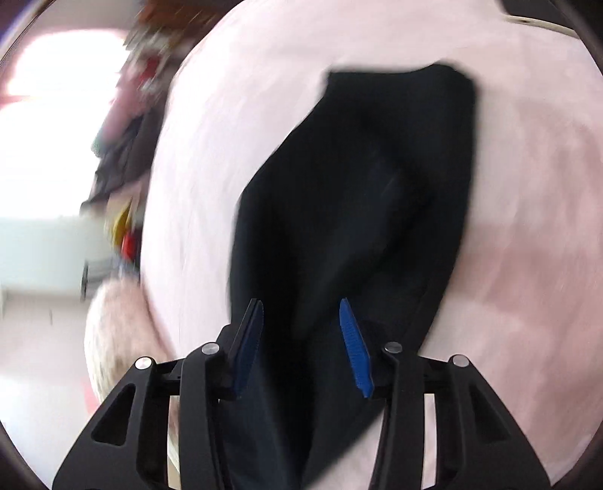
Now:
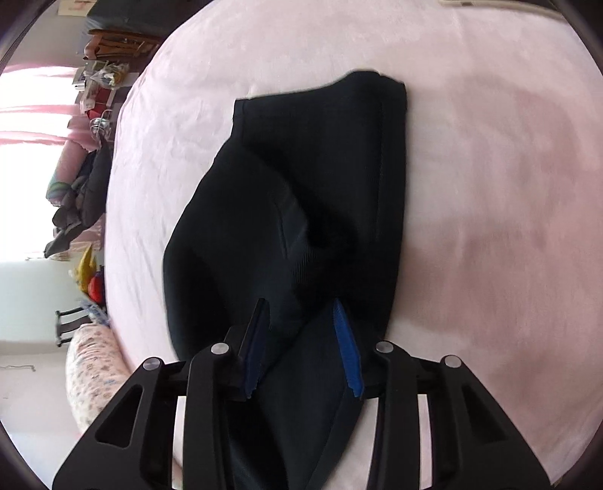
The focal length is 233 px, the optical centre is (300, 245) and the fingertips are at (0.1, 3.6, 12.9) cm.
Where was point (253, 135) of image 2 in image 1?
[345, 101]
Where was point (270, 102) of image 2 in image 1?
[358, 77]
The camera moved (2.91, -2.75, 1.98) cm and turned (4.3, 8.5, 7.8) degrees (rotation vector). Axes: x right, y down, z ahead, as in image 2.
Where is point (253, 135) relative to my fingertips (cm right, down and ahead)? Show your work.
In image 1: (345, 101)
Lens distortion: too large to triangulate
Depth ≈ 15.8 cm
Right of the camera ≈ -3.5 cm
Down from the camera ≈ -8.2 cm
Offset = (right, down, depth) − fingertips = (-3.5, -8.2, 15.8) − (0.1, 3.6, 12.9) = (-3.6, -11.8, 2.9) cm
Is that point where the fingertips would close? no
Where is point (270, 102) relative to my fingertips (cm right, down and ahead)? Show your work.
In image 1: (358, 77)
Lens distortion: too large to triangulate
Depth ≈ 15.0 cm
Right of the camera ≈ -2.2 cm
Down from the camera ≈ -10.7 cm
Offset = (right, down, depth) − fingertips = (-2.2, -10.7, 15.0) − (0.1, 3.6, 12.9) = (-2.3, -14.3, 2.1) cm
Is that point where the fingertips would close? no
